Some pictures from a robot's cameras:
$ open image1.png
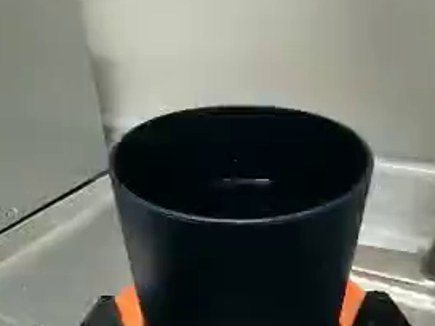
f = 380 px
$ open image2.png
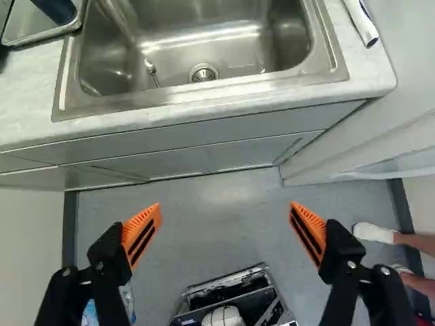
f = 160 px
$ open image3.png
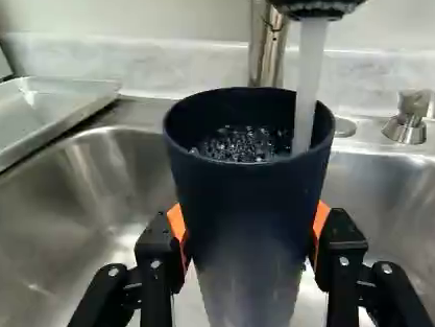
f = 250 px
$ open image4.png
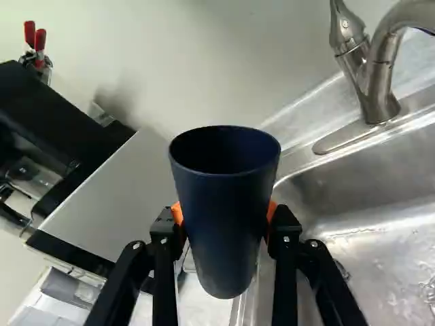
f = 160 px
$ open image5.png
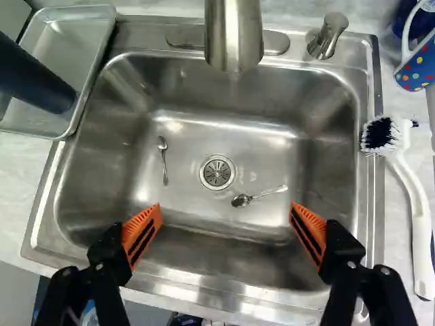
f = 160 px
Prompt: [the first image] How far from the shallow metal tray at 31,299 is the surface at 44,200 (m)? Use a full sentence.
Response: Taking depth into account, the surface at 44,200 and the shallow metal tray at 31,299 are 0.149 metres apart.

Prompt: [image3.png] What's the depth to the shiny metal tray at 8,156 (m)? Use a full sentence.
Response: The camera sees the shiny metal tray at 8,156 at a depth of 0.294 metres.

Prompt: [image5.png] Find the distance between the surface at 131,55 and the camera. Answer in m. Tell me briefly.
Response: The surface at 131,55 is at a depth of 0.357 metres.

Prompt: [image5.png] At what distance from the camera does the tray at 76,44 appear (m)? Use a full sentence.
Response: The tray at 76,44 has a depth from the camera of 0.370 metres.

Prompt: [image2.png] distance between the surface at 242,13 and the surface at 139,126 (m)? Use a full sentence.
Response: The distance of the surface at 242,13 from the surface at 139,126 is about 0.553 metres.

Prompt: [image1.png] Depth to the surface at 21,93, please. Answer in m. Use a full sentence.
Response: The range from the camera to the surface at 21,93 is 0.455 metres.

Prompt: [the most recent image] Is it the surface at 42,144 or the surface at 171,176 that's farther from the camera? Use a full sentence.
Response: In terms of distance to the camera, between the surface at 42,144 and the surface at 171,176 the larger belongs to the surface at 171,176.

